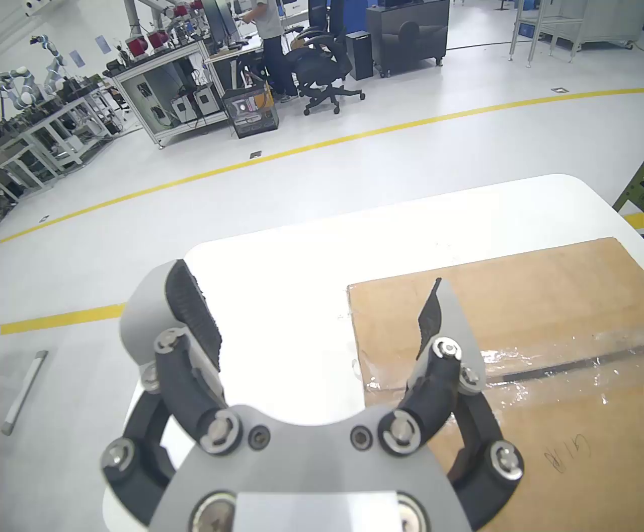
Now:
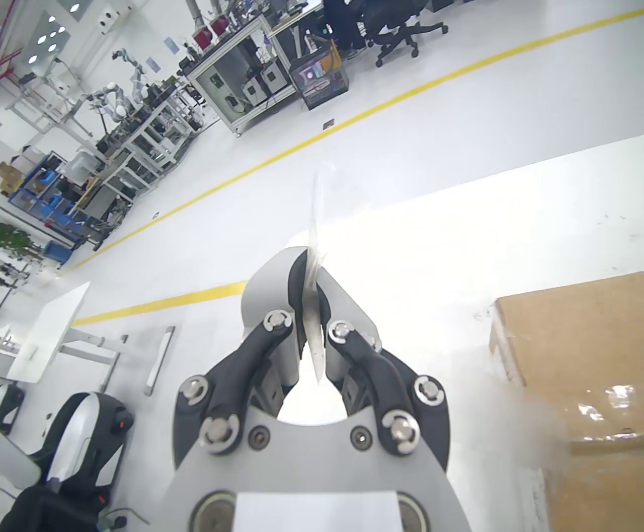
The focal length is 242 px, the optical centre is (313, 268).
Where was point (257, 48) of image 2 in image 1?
[194, 70]
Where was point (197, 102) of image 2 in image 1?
[120, 106]
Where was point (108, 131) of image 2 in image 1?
[6, 117]
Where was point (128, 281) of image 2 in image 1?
out of view
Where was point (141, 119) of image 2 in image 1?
[48, 111]
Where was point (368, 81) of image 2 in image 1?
[296, 125]
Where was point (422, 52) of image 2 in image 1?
[343, 111]
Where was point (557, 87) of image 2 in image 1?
[439, 156]
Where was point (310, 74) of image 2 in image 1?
[242, 106]
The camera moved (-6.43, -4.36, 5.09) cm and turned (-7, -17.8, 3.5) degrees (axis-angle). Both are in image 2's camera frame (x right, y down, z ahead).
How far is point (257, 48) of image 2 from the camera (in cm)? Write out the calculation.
Match in image 1: (194, 70)
Lens distortion: too large to triangulate
Depth ≈ 282.9 cm
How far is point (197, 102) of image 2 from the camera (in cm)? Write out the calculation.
Match in image 1: (120, 106)
Lens distortion: too large to triangulate
Depth ≈ 456.4 cm
